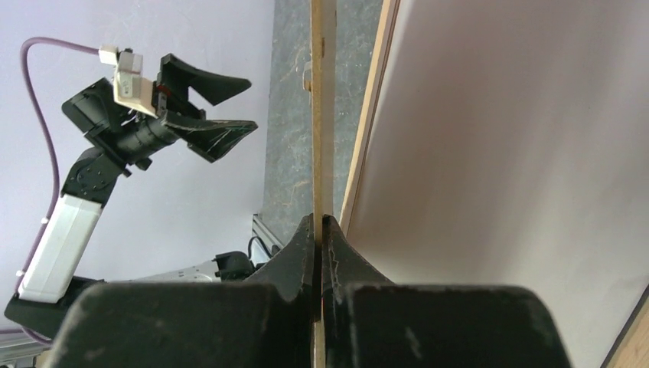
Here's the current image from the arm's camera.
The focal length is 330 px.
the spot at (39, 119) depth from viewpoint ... 69.5 centimeters
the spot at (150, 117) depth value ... 45.8 centimeters
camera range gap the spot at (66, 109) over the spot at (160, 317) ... 40.9 centimeters
